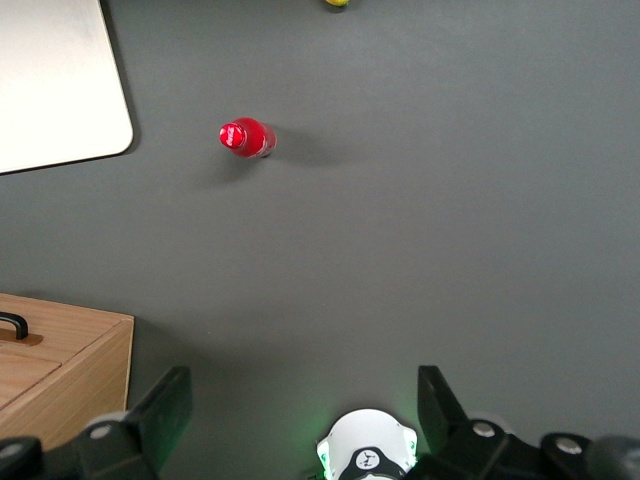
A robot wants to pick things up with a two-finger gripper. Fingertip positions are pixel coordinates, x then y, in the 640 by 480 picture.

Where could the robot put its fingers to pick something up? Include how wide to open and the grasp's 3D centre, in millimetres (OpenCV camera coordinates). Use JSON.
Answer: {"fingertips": [[220, 158], [260, 121]], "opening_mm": 67, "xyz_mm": [-103, -123, 471]}

